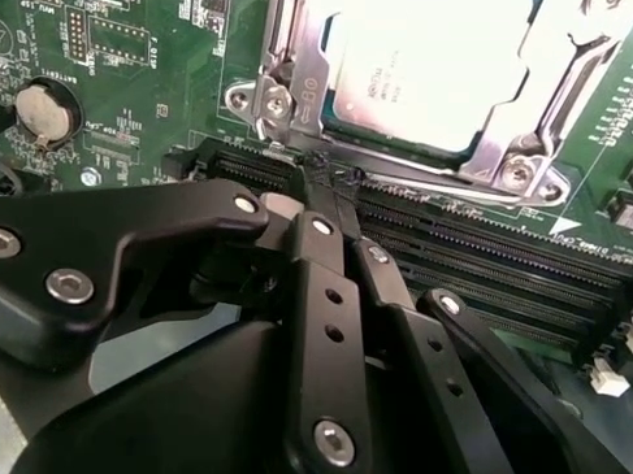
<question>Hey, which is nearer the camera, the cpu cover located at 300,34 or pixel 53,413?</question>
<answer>pixel 53,413</answer>
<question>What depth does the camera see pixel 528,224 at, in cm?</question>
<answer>~15.8 cm</answer>
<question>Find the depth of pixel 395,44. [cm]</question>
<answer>~12.8 cm</answer>
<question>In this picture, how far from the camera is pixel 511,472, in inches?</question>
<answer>~2.9 in</answer>
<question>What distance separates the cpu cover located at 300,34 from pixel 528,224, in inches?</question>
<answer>~3.4 in</answer>
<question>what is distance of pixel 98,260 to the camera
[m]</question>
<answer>~0.076 m</answer>
